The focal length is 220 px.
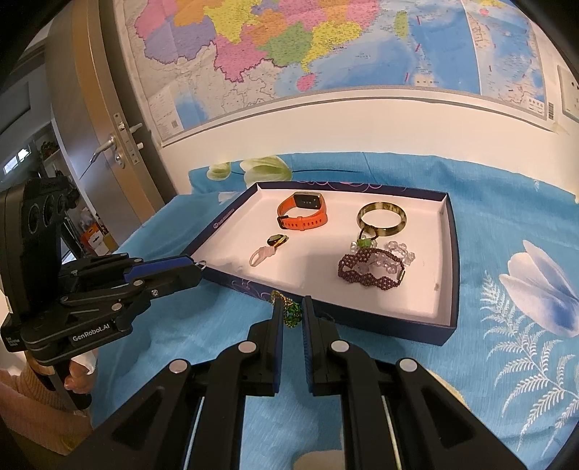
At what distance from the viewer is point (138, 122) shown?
19.31 inches

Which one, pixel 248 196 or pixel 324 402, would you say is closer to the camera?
pixel 324 402

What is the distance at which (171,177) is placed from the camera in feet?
2.104

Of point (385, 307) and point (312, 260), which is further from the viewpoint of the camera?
point (312, 260)

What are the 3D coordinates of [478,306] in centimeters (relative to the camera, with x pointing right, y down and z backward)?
(16.8, 5.0, -14.1)

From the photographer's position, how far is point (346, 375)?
6.5cm

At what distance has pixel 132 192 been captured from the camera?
54.4 cm

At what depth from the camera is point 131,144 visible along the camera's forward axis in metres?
0.440

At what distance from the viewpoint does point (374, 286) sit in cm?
19.3

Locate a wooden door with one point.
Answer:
(105, 119)

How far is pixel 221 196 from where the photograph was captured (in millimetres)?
435

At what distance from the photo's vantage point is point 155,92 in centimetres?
40.9

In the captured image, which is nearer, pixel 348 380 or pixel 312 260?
pixel 348 380

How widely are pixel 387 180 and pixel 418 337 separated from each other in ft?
0.836

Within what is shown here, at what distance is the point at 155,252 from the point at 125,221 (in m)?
0.612

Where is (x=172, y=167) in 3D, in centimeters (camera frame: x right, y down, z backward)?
(-37.7, -26.5, -60.0)

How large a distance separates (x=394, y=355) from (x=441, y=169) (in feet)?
0.917
